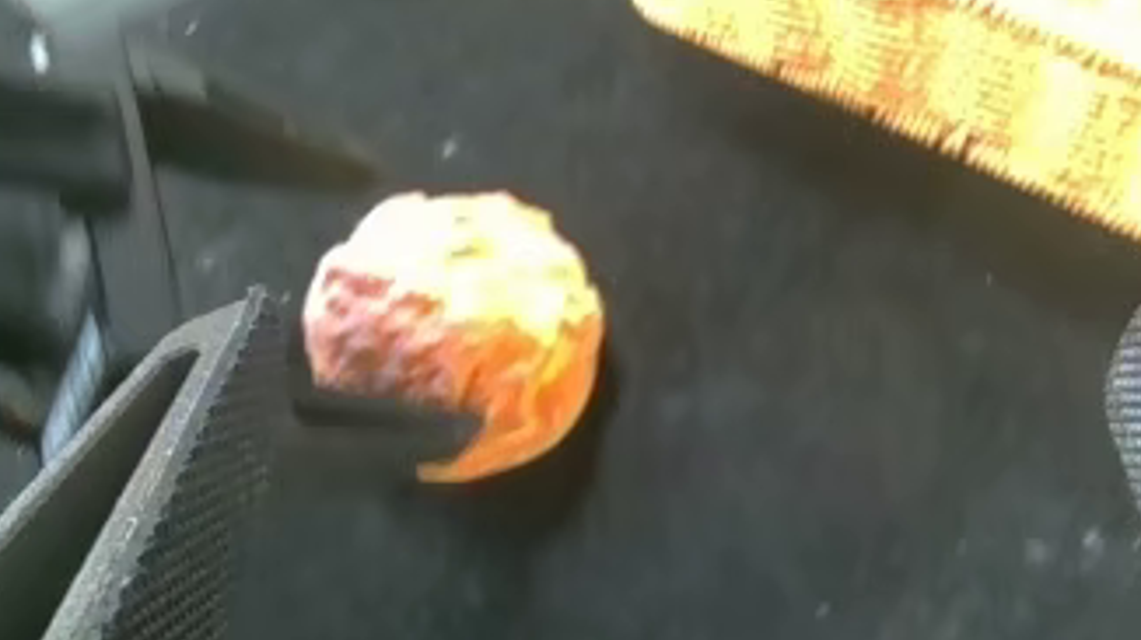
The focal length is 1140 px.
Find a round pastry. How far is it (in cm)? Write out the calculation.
Position in the image: (453, 313)
Endpoints: (358, 229), (569, 424)
Apparent size = sqrt((569 - 358)**2 + (424 - 229)**2) = 287 px
True size ~ 7.2 cm
Depth = focal length * true size / apparent size = 1140 * 7.2 / 287 = 28.6 cm
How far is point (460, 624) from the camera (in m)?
0.29
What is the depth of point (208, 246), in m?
0.36
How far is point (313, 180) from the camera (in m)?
0.32
